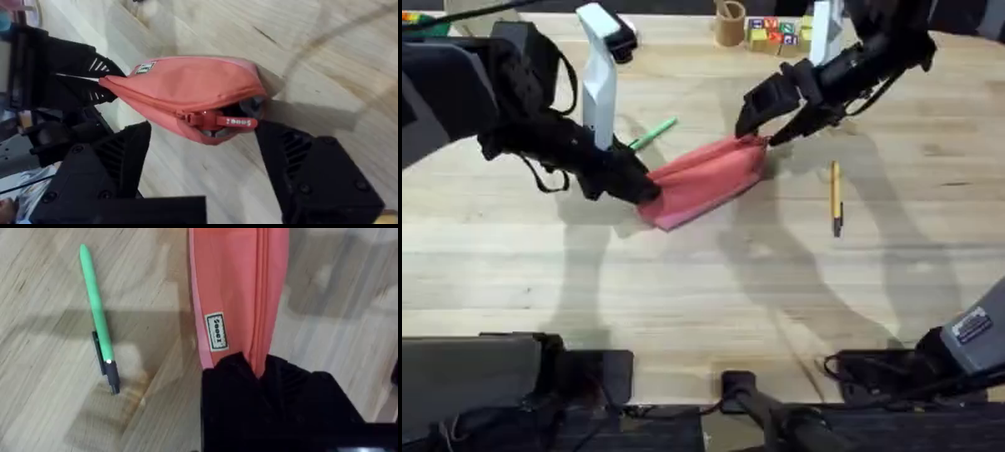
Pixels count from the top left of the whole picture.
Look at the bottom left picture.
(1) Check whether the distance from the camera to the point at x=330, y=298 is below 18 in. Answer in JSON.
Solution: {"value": true}
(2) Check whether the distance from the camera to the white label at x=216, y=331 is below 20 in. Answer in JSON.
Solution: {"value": true}
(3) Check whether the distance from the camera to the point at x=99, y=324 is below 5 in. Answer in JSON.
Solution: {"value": false}
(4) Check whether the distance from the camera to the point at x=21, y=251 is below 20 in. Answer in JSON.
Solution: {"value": true}
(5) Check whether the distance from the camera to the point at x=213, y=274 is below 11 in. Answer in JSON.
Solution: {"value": true}
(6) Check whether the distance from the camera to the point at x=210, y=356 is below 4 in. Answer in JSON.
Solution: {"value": false}
